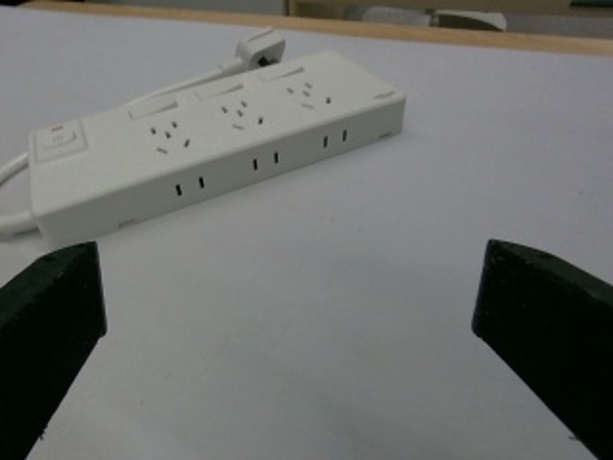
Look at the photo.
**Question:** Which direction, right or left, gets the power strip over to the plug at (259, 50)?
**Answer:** right

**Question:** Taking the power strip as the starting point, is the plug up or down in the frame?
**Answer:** up

